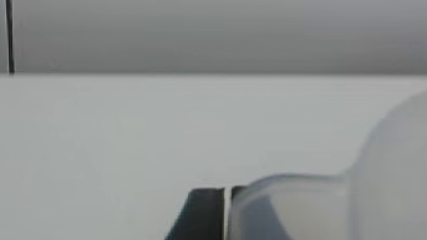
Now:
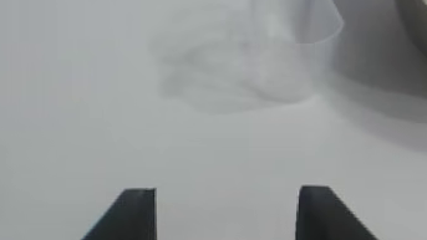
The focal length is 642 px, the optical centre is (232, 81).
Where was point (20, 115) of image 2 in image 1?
out of view
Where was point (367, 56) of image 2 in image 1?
out of view
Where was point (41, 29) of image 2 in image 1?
out of view
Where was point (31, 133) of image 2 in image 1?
out of view
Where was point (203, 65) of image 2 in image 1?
out of view
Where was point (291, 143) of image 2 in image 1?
out of view
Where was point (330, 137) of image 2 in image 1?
out of view
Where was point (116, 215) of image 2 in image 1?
on the gripper
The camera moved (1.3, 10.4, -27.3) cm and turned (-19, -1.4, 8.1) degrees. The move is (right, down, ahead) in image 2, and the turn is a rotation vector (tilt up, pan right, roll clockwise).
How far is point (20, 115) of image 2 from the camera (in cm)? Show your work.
Same point in image 1: out of view, so can't triangulate
Estimated depth ≈ 47.3 cm
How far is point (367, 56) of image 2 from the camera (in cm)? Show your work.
Same point in image 1: out of view, so can't triangulate
Estimated depth ≈ 51.6 cm
